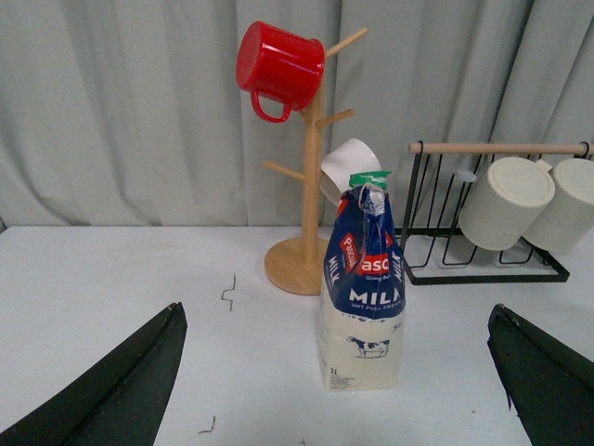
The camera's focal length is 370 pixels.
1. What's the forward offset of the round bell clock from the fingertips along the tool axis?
No round bell clock in view.
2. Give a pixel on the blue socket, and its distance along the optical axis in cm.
No blue socket visible.
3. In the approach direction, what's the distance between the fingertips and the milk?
15.4 centimetres.
